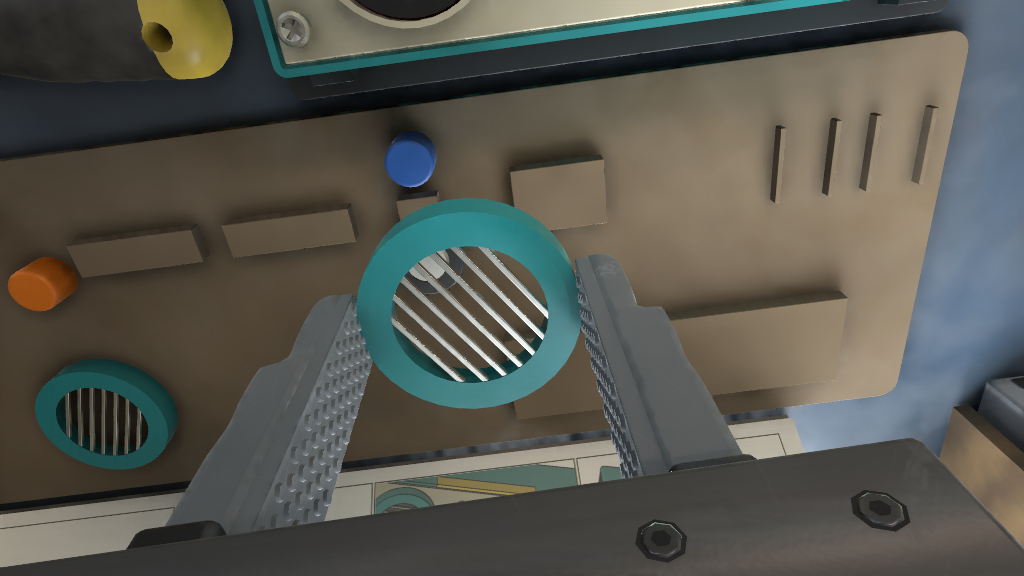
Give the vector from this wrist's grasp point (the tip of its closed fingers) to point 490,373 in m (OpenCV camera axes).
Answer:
(0.005, 0.018, 0.007)

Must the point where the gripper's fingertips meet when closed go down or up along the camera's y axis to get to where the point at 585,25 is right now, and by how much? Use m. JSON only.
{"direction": "up", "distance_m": 0.078}

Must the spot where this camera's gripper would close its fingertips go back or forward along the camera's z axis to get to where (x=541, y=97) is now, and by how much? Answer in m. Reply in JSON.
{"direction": "forward", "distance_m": 0.067}

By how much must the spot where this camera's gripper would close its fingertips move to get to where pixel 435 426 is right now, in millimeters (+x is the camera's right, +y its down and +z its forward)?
(-27, 62, 136)

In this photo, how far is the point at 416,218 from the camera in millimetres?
139

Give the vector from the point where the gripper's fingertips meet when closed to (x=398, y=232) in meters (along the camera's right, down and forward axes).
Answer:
(-0.016, -0.018, -0.015)

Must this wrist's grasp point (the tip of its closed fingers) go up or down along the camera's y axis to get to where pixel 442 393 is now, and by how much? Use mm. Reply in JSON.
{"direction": "down", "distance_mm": 23}

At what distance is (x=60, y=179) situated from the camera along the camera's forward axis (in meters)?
0.226

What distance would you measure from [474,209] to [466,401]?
2.11 inches

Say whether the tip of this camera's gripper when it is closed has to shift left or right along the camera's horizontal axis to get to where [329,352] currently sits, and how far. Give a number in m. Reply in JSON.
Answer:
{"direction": "left", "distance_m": 0.028}

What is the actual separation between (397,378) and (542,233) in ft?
0.178

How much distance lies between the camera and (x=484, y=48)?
0.542 ft

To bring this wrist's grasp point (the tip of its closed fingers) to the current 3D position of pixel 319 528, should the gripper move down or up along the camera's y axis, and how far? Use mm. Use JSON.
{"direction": "down", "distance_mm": 21}

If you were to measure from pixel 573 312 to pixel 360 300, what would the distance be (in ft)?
0.172

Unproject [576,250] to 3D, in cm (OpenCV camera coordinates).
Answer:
(2.7, -1.6, 24.8)

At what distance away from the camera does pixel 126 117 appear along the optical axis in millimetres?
222

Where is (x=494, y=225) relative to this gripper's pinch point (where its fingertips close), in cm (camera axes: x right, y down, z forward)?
(0.7, -2.0, -1.6)

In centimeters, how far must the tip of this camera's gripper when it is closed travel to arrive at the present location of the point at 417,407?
14.4

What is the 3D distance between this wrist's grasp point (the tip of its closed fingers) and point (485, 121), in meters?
0.098

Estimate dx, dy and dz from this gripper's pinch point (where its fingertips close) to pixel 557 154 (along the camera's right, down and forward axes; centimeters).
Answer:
(2.8, -5.7, 7.7)
